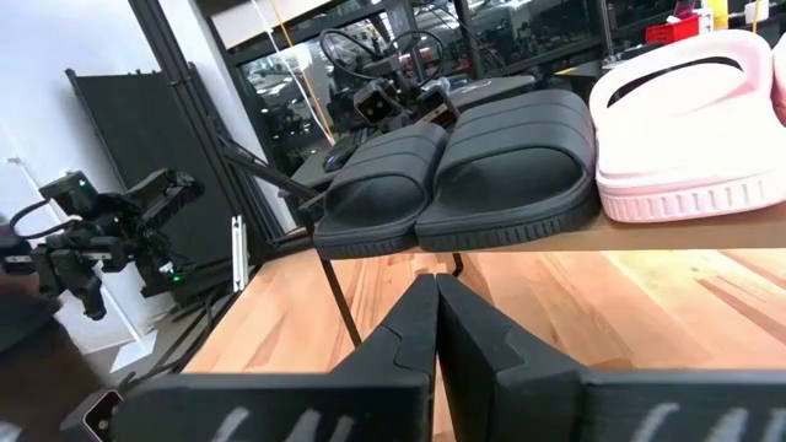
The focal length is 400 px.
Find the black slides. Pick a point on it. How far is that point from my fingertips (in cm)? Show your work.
Where the fingertips would meet: at (439, 290), depth ≈ 10.9 cm
Black slides: at (491, 161), depth ≈ 22.9 cm
Ahead = object depth - fingertip depth = 22.9 - 10.9 = 12.0 cm
Right of the fingertips ≈ 4.2 cm
Down from the fingertips ≈ -5.4 cm
Total distance = √(ahead² + right² + down²) = √(12.0² + 4.2² + (-5.4)²) = 13.8 cm
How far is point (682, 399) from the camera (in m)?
0.035
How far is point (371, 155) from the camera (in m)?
0.299
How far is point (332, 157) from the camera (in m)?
1.244
